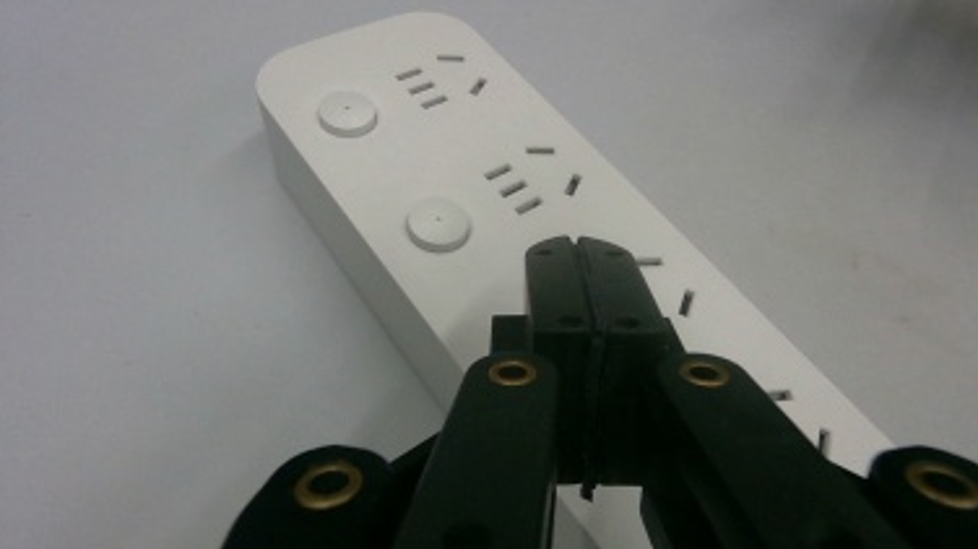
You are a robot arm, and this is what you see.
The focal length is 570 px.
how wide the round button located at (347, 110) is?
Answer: 1.4 cm
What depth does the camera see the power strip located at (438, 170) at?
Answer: 14.1 cm
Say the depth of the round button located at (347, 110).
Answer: 14.4 cm
